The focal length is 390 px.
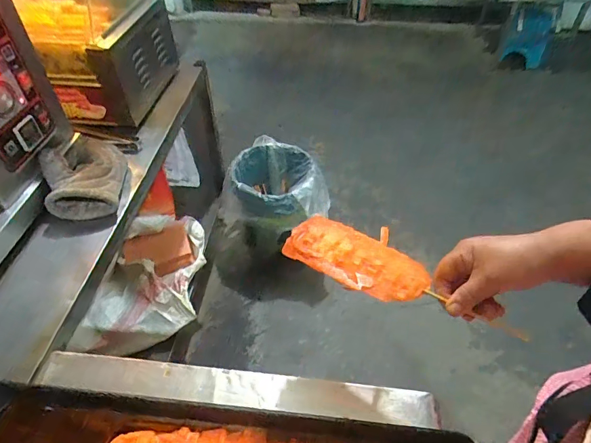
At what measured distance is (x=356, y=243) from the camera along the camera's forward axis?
1.569 ft

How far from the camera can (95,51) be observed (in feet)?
2.711

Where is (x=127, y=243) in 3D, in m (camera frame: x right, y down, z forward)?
(-0.562, 0.074, 1.309)

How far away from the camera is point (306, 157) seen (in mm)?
1481

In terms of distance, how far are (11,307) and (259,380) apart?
1.552 ft

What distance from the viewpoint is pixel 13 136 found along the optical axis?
26.93 inches

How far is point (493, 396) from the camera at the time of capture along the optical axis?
131.6 cm

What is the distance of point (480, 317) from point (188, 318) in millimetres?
889

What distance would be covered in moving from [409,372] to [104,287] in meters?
1.038

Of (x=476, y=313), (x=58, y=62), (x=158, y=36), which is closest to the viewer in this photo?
(x=476, y=313)

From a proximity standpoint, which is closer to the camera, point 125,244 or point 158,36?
point 158,36

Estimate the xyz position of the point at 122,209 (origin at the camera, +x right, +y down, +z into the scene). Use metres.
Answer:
(-0.356, -0.024, 0.803)

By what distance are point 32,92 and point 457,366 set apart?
142.7 cm

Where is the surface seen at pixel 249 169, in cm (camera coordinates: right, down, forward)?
(-17.2, -19.5, 147.3)

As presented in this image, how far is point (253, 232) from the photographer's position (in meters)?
1.468

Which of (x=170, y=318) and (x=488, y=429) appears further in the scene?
(x=488, y=429)

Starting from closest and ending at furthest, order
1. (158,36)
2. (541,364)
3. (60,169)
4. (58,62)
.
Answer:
1. (60,169)
2. (58,62)
3. (158,36)
4. (541,364)

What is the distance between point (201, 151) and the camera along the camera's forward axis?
1471 millimetres

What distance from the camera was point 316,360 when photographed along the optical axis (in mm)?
1430

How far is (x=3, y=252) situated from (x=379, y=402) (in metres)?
0.724

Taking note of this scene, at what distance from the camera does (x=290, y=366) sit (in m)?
1.428

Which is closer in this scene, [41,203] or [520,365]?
[41,203]

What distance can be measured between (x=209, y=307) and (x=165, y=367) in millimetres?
956
